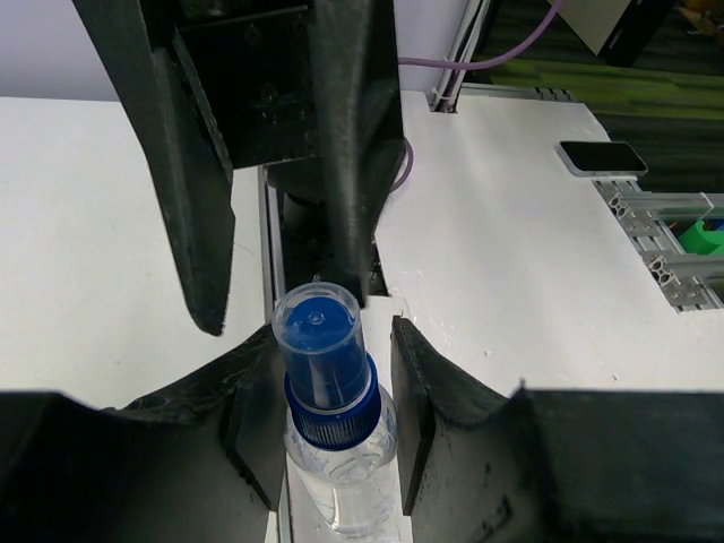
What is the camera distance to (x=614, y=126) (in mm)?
2774

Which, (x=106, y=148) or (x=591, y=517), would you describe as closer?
(x=591, y=517)

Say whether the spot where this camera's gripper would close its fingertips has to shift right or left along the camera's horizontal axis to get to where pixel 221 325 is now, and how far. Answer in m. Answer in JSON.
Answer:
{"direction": "left", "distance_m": 0.030}

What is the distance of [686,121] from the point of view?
299.0cm

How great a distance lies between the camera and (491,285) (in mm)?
547

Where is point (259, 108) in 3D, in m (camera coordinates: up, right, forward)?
(0.058, -0.035, 0.151)

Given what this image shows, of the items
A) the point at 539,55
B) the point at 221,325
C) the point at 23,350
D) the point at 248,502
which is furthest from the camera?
the point at 539,55

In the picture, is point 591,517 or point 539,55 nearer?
point 591,517

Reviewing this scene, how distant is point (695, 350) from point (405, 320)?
579 mm

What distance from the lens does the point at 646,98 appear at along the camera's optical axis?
3.085 m

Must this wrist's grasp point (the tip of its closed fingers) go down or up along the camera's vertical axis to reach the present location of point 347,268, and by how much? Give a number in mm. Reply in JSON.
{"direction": "up", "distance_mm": 18}

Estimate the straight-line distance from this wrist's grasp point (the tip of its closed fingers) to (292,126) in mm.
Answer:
73

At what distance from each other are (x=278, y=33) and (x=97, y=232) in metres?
0.444

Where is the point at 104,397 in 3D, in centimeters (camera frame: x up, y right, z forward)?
(-10.8, -22.8, 39.1)

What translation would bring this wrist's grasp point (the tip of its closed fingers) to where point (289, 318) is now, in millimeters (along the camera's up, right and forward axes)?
(9, -8, -65)

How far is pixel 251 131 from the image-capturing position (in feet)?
0.515

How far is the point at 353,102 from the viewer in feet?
0.346

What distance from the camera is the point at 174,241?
0.344 ft

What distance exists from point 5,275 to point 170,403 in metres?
0.492

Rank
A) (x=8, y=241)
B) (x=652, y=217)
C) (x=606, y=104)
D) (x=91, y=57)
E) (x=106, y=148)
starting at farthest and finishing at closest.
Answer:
(x=606, y=104) > (x=652, y=217) > (x=91, y=57) > (x=106, y=148) > (x=8, y=241)

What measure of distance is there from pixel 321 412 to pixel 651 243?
0.703 metres

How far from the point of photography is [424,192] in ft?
2.046

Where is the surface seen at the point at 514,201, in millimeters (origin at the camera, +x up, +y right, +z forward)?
(108, 221, 645)

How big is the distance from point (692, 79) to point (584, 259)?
154.21 inches

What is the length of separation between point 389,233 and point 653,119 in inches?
125.47

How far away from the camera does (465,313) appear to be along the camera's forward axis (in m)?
0.517
